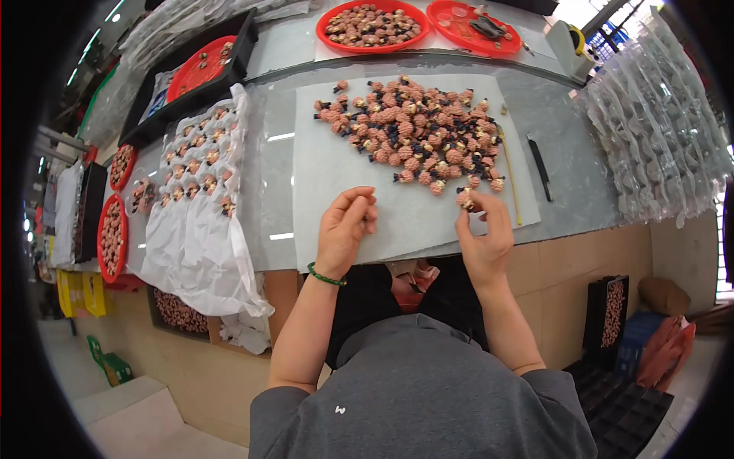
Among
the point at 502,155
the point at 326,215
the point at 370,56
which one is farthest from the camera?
the point at 370,56

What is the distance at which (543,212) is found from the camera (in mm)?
347

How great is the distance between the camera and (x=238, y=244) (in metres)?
0.289

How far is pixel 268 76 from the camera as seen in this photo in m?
0.395

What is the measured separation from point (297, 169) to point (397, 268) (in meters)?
0.577

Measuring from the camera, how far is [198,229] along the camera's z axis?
28.9 cm

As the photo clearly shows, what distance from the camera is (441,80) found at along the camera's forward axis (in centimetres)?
38.4

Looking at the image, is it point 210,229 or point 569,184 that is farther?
point 569,184

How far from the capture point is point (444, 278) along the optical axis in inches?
22.78

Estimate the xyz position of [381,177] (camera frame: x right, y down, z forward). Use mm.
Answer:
(-4, -79, 352)

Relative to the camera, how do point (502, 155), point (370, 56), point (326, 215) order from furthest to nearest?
point (370, 56)
point (502, 155)
point (326, 215)

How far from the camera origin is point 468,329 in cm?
40.8

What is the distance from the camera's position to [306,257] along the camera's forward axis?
1.101ft

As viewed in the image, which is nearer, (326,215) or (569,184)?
(326,215)

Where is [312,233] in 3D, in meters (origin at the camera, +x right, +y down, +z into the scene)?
(-0.106, 0.006, 0.338)

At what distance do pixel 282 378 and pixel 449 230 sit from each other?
0.327 meters

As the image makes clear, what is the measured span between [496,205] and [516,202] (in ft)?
0.376

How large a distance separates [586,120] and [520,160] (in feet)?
1.045

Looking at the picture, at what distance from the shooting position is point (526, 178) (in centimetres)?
35.0

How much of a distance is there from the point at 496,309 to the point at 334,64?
53.5 cm

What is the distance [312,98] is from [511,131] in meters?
0.371

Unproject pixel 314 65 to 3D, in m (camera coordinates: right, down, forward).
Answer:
(-0.147, -0.346, 0.392)
